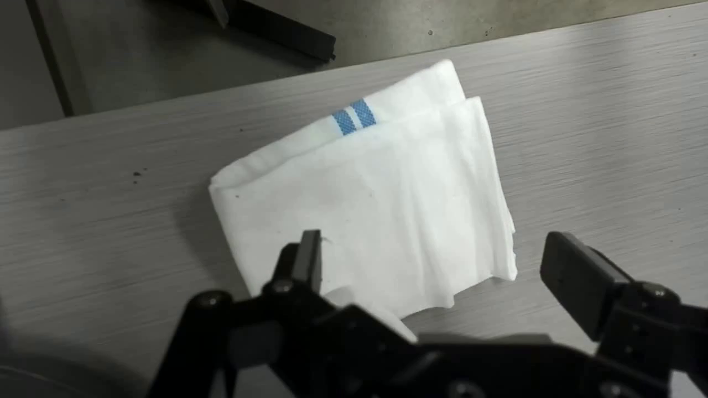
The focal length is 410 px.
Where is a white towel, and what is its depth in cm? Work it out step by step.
Location: (394, 187)
Endpoints: (327, 118), (419, 310)
Apparent size = √((419 - 327)² + (310 - 118)²) = 213 px
Real size ≈ 15.5 cm
Depth = focal length · real size / apparent size = 410 · 15.5 / 213 = 29.8 cm
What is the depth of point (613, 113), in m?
0.32
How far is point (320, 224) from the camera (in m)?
0.27
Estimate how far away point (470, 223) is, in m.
0.30
